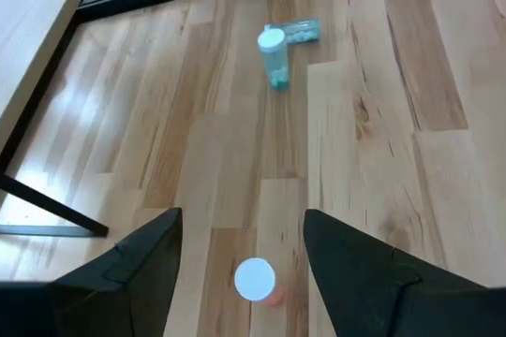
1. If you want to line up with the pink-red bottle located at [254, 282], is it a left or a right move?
right
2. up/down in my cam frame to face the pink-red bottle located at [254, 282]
down
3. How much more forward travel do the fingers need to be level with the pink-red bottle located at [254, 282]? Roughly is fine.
~59 mm
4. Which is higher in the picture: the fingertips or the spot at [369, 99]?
the spot at [369, 99]
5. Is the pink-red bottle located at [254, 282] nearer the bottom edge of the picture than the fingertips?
yes
